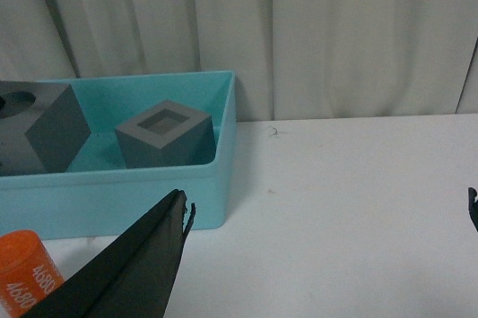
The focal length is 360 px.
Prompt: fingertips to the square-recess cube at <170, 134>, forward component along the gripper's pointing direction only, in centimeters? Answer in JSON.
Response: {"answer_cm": 29.6}

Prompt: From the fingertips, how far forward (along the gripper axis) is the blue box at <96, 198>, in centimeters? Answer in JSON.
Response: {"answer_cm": 20.6}

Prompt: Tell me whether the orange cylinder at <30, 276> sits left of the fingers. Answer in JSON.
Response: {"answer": true}

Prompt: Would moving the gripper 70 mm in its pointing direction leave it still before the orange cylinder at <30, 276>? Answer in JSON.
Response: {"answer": true}

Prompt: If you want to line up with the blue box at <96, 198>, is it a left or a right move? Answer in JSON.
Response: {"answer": "left"}

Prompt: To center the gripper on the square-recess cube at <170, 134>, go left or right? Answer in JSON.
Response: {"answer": "left"}

